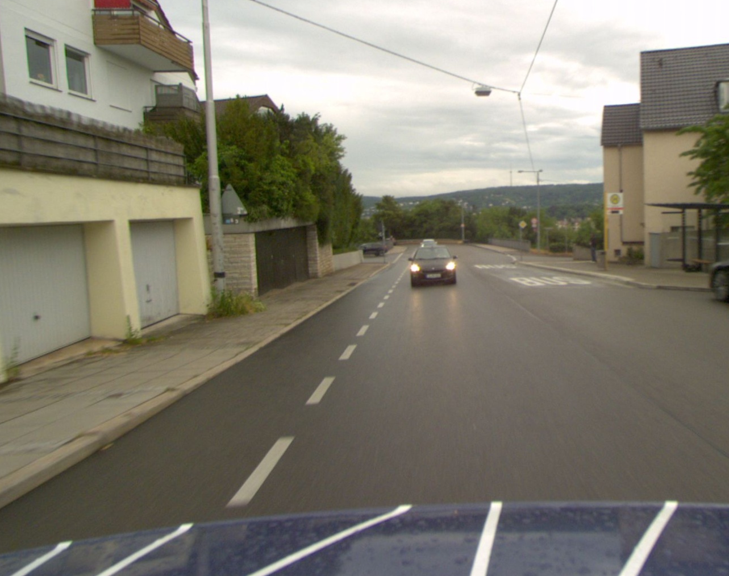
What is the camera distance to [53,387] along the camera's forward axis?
26.4 ft

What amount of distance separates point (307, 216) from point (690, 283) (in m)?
14.8

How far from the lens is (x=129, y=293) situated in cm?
1052

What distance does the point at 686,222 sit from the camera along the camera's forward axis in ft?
71.0

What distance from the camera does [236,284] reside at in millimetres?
16821

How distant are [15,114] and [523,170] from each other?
46508 millimetres

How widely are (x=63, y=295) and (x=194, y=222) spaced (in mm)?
4123

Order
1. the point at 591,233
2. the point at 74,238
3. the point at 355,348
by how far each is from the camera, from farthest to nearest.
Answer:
the point at 591,233 > the point at 74,238 > the point at 355,348

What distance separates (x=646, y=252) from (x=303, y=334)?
886 inches

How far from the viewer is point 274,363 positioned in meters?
8.51

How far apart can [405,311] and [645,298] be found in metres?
6.06

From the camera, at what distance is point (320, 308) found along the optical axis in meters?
14.7

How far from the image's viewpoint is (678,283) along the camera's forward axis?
1355 centimetres

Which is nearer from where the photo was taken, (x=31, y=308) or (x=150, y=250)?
(x=31, y=308)

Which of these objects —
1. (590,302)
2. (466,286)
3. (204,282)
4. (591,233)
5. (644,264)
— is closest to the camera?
(590,302)

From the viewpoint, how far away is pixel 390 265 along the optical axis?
3879 centimetres

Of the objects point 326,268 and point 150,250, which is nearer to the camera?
point 150,250

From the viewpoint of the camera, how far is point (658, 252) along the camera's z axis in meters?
22.0

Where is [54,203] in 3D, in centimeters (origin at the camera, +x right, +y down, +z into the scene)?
(-422, -127, 877)

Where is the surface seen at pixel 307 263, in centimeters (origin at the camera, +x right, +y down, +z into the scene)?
(-228, -120, 2580)

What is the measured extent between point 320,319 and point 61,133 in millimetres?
5909

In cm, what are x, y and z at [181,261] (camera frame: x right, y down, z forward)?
(-386, -66, 1318)

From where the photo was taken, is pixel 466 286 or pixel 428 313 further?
pixel 466 286
